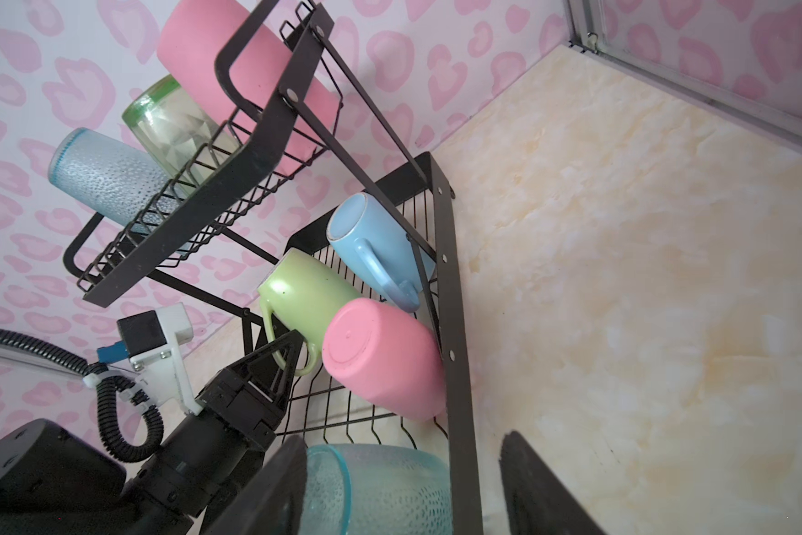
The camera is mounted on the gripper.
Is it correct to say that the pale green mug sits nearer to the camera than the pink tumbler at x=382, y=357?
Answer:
No.
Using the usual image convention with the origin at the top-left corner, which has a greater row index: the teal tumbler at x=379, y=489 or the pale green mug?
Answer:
The teal tumbler.
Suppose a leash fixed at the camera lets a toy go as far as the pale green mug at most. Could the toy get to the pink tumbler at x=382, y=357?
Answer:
Yes.
